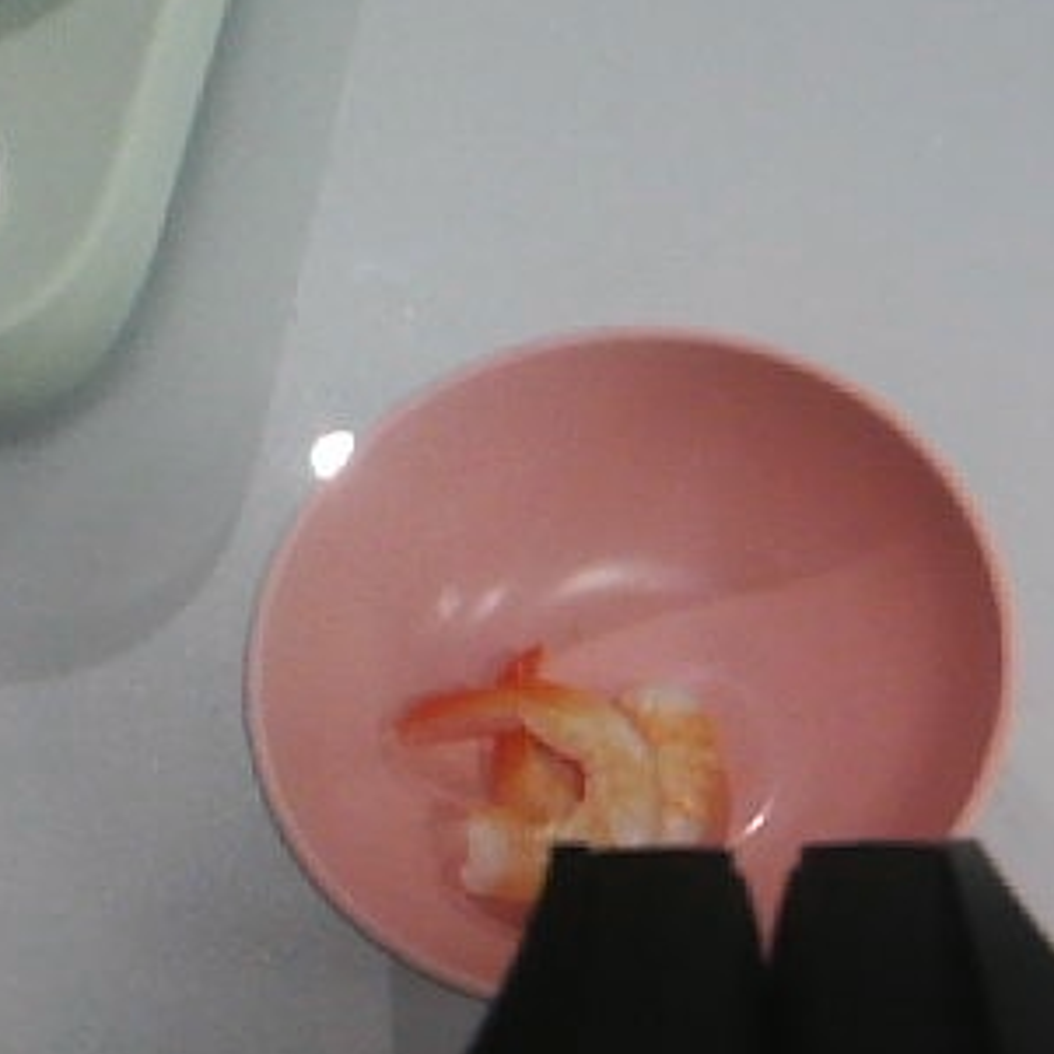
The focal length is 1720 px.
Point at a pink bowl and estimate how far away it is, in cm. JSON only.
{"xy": [688, 512], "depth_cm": 36.1}
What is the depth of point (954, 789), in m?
0.30
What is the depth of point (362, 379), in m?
0.41
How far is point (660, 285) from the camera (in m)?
0.42
